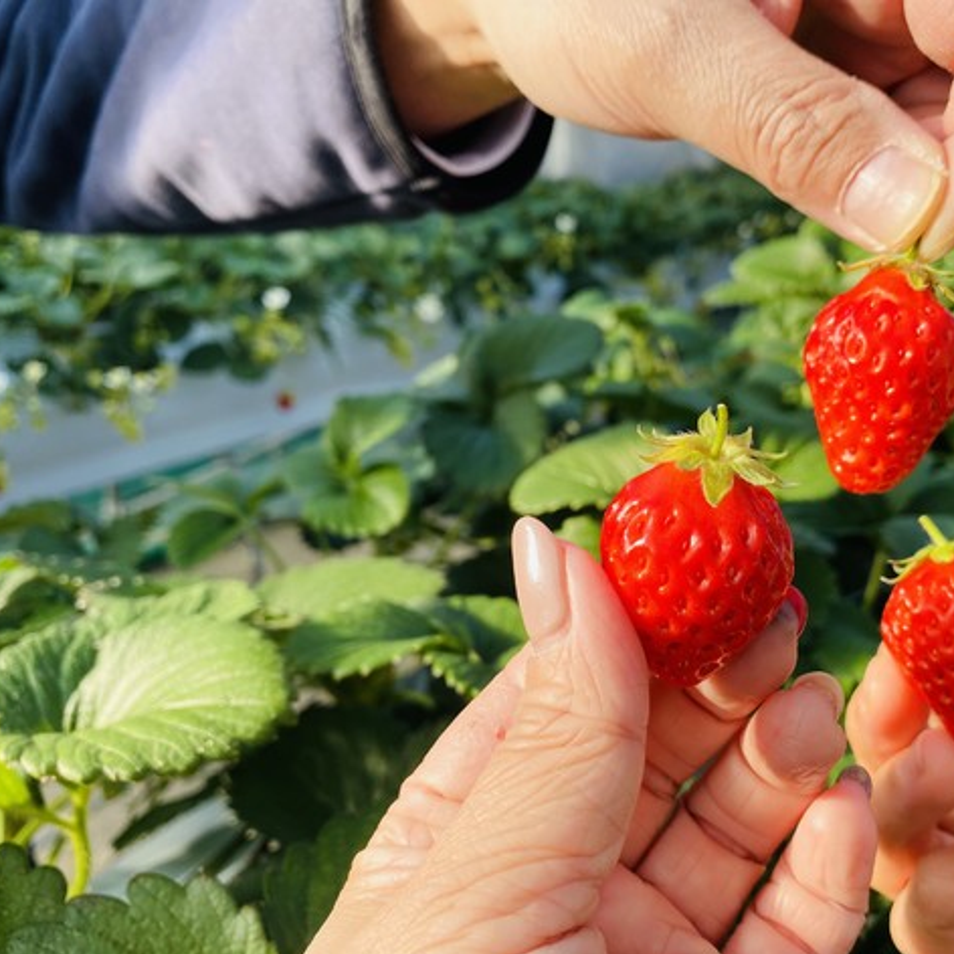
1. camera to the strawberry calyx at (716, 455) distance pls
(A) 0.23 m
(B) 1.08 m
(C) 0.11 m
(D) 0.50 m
(A)
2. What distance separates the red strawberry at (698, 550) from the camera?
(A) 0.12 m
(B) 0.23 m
(B)
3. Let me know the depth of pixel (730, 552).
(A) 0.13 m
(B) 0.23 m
(B)
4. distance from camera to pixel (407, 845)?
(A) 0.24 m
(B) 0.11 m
(A)
